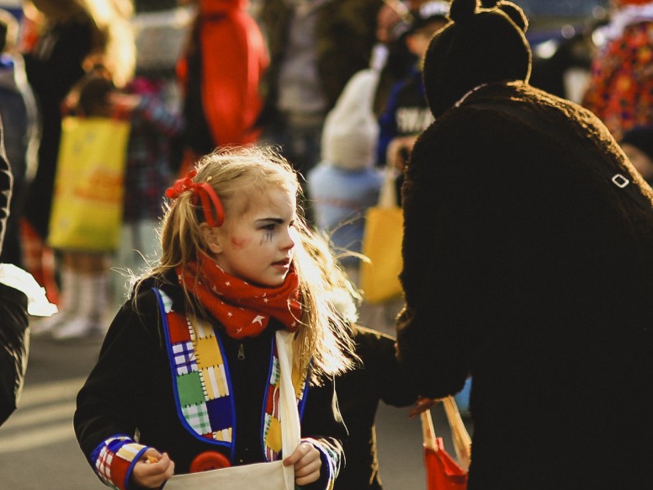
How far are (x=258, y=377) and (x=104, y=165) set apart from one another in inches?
514

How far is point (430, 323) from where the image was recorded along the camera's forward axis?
8825 mm

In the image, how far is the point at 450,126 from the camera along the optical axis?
29.2ft

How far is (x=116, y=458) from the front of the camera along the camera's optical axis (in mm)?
6850

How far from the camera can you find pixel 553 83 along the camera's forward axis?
18.5 metres

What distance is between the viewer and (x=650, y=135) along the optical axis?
15396mm

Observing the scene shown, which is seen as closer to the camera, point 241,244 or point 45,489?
point 241,244

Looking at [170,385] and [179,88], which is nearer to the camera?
[170,385]

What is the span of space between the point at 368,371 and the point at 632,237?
0.75 metres

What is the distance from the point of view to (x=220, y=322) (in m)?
7.29

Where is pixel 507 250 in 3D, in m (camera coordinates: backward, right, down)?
(-8.79, 0.40, 0.01)

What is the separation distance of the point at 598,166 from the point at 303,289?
5.02ft

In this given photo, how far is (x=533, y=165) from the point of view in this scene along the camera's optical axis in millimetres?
8711

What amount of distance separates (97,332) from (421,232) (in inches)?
503

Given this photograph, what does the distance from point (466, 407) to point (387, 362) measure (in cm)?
697

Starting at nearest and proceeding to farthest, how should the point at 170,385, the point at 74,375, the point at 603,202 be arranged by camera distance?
the point at 170,385 → the point at 603,202 → the point at 74,375

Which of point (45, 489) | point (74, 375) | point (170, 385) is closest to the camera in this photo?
point (170, 385)

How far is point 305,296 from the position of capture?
24.5ft

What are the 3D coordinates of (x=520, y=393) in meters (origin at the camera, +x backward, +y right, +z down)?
(-8.85, 0.43, 0.33)

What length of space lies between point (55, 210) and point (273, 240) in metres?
13.4

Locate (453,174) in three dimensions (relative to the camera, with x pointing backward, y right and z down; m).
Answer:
(-8.79, 0.28, -0.16)

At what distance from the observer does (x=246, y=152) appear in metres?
7.69

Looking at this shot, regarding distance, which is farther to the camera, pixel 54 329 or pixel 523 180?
pixel 54 329
